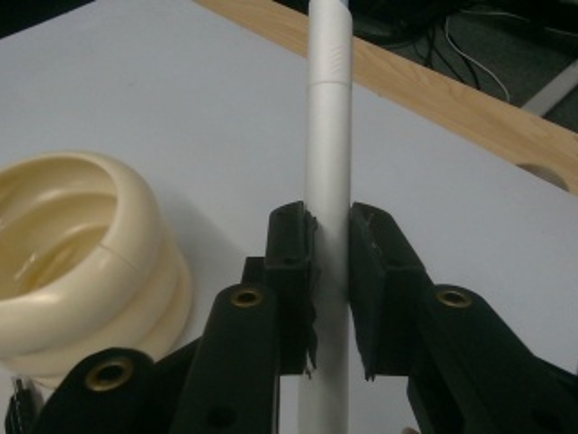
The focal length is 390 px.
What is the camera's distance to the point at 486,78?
142.1 cm

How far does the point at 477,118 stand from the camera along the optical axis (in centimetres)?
37.3

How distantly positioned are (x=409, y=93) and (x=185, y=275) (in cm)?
29.9

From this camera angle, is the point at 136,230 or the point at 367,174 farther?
the point at 367,174

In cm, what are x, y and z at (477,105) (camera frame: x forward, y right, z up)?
(38.4, 18.5, 10.9)

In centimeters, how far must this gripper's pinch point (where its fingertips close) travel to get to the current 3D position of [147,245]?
9.3

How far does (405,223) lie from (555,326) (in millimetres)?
108

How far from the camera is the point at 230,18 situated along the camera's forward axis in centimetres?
50.7

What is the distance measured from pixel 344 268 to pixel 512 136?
0.334 metres

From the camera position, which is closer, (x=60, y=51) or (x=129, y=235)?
(x=129, y=235)

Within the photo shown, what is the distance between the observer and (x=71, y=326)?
155mm

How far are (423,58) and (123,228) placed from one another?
1594 millimetres

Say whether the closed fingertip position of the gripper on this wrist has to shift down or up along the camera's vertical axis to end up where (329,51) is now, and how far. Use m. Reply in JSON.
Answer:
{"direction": "up", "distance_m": 0.047}

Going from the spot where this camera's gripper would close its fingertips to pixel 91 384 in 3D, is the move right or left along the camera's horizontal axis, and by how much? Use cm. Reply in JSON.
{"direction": "left", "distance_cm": 3.7}

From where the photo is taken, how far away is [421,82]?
41.0cm

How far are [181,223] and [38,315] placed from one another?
0.477 ft

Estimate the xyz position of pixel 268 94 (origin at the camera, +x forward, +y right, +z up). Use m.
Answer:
(0.376, -0.020, 0.117)

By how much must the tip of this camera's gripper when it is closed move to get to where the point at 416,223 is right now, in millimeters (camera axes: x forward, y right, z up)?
(167, 82, 2)

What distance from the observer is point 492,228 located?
27.4 cm

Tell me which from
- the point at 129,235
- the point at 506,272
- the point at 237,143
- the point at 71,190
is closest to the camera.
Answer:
the point at 129,235

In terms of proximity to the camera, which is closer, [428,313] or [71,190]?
[428,313]

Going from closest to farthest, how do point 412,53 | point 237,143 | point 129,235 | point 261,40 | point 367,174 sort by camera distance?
point 129,235 < point 367,174 < point 237,143 < point 261,40 < point 412,53

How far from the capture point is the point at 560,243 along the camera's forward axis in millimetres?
265

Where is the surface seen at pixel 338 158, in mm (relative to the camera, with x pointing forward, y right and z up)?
(94, 12, 14)

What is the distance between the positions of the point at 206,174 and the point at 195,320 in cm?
12.4

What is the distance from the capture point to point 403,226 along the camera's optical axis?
0.278 metres

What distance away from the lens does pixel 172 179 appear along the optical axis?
0.314 m
